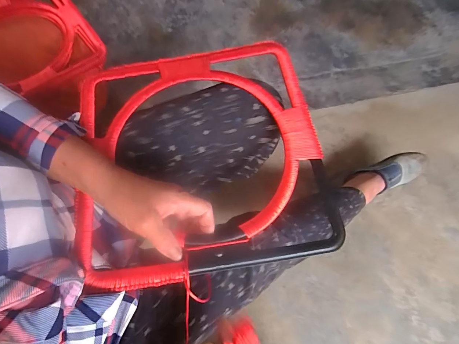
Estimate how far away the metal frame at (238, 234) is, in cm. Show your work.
Edge pixels: (74, 205), (323, 155)
Real span ≈ 34.6 cm
Apparent span = √((323 − 74)² + (205 − 155)²) = 254 px
Focal length ≈ 270 px
Depth = focal length × real span ÷ apparent span = 270 × 34.6 ÷ 254 = 36.8 cm
